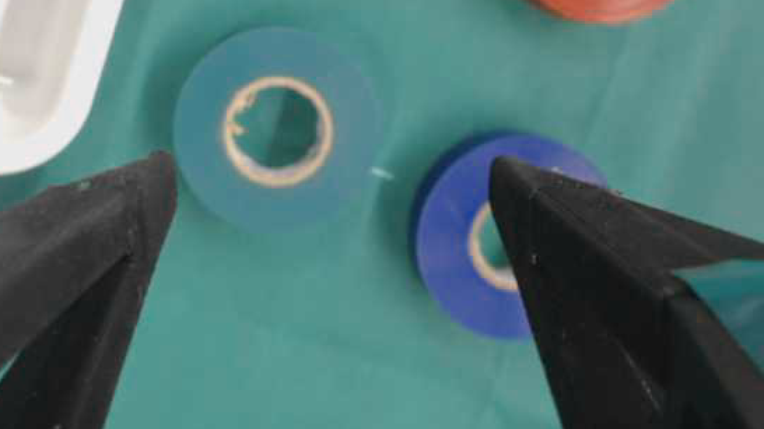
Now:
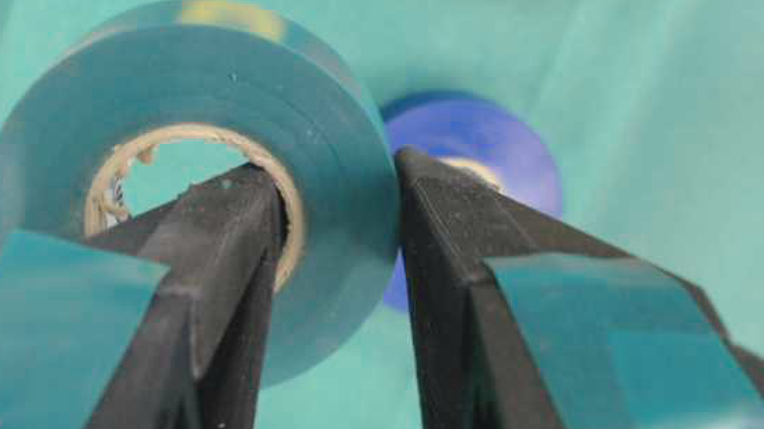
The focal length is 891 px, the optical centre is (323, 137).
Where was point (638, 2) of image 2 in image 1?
[672, 48]
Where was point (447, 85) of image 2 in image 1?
[507, 126]
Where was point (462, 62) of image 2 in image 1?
[520, 104]
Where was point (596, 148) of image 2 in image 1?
[643, 180]
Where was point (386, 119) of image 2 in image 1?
[458, 154]
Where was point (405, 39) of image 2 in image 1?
[469, 86]
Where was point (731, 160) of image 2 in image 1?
out of view
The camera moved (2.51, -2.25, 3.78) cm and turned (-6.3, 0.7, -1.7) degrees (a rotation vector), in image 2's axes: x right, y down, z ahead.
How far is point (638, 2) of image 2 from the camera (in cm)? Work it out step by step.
In image 1: (672, 48)
Lens distortion: small
With the camera's turn undone = (672, 48) rotated by (6.3, -0.7, 1.7) degrees = (669, -41)
Disparity in y = -41 - 2 = -43 px
Pixels from centre = -41 - 137 = -178 px
Depth = (focal length × move down - pixels from centre × move ahead) / disparity = (891 × (-2.25) - (-178) × 3.78) / (-43) = (-2004.75 - (-672.84)) / (-43) = -1331.91 / (-43) = 31.0 cm
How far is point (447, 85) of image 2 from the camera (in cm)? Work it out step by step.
In image 1: (507, 126)
Lens distortion: small
With the camera's turn undone = (507, 126) rotated by (6.3, -0.7, 1.7) degrees = (499, 33)
Disparity in x = 499 - 447 = 52 px
Pixels from centre = 499 - 323 = 176 px
Depth = (focal length × move right - pixels from centre × move ahead) / disparity = (891 × 2.51 - 176 × 3.78) / 52 = (2236.41 - 665.28) / 52 = 1571.13 / 52 = 30.2 cm
